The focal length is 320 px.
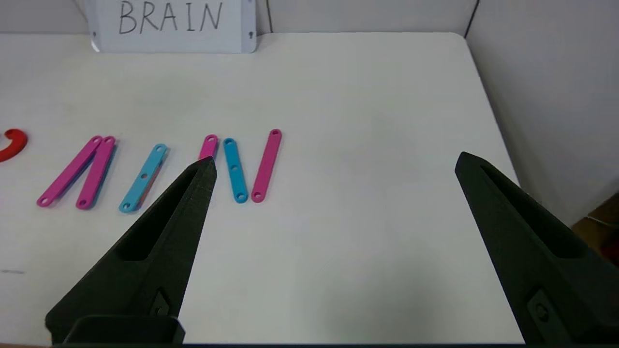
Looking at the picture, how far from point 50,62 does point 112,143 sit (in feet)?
1.09

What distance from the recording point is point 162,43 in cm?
62.4

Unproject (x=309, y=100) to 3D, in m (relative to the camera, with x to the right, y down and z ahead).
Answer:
(-0.004, -0.129, 0.527)

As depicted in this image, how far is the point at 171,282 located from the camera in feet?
0.28

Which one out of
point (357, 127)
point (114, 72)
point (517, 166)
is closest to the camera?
point (357, 127)

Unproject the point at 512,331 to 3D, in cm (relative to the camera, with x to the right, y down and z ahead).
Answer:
(19.8, 15.1, 30.7)

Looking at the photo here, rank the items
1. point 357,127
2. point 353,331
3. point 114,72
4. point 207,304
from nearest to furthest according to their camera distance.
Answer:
point 353,331 → point 207,304 → point 357,127 → point 114,72

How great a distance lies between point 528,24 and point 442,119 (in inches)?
7.63

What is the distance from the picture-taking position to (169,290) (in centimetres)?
8.5

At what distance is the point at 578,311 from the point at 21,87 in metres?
0.82

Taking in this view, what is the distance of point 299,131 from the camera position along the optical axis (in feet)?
1.60

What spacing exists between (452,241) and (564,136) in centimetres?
24.4

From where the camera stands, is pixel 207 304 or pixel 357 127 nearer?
pixel 207 304

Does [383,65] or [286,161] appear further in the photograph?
[383,65]

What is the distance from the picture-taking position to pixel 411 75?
55.4cm

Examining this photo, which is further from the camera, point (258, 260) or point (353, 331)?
point (258, 260)

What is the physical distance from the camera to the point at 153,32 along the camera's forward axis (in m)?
0.62

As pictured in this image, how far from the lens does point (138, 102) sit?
1.794 feet

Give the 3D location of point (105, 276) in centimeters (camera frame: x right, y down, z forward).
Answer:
(-4.8, 2.3, 7.3)

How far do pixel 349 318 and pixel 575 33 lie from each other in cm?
45.4

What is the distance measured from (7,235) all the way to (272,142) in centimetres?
36.7

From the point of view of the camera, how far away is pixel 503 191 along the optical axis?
0.10 metres

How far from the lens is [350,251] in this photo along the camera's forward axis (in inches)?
14.47
